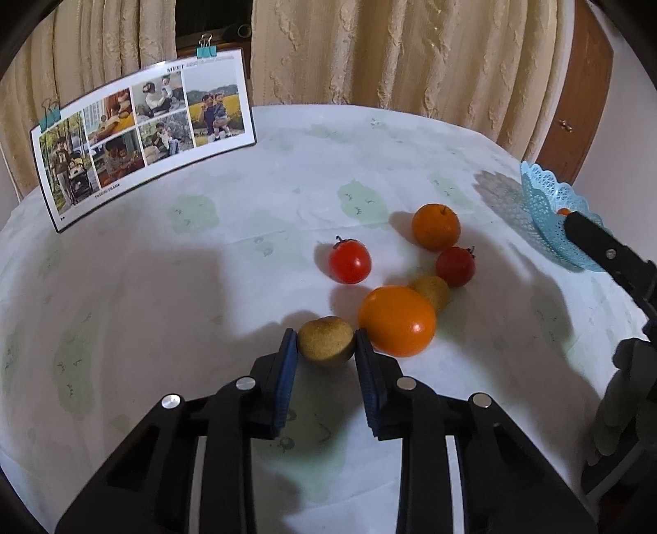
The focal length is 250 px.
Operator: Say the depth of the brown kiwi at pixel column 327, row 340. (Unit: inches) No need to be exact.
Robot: 4
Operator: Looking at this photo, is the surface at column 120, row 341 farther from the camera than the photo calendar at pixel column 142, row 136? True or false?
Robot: false
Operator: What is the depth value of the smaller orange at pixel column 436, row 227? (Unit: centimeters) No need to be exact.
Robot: 17
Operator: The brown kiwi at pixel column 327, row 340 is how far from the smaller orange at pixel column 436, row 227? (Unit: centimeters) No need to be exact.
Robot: 12
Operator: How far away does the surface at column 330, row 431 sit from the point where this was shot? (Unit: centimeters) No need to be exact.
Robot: 10
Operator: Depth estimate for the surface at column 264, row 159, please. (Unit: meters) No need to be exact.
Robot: 0.27
